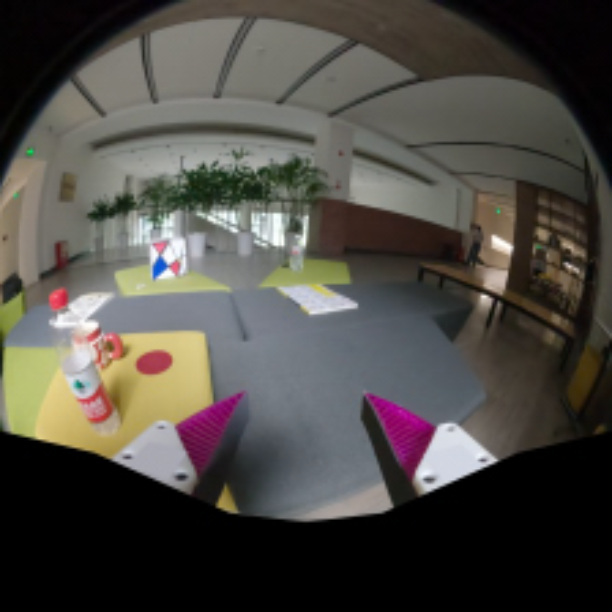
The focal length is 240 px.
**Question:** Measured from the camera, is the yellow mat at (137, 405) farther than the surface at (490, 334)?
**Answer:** no

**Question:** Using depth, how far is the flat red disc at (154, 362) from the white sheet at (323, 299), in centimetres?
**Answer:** approx. 73.4 cm

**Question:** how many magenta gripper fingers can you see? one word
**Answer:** Two

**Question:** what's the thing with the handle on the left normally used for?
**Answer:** drinking hot drinks

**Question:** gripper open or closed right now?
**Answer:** The gripper is open.

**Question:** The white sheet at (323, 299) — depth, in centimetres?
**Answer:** approx. 102.3 cm

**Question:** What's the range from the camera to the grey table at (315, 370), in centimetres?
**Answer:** approx. 55.6 cm

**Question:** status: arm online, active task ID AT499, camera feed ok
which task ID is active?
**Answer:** AT499

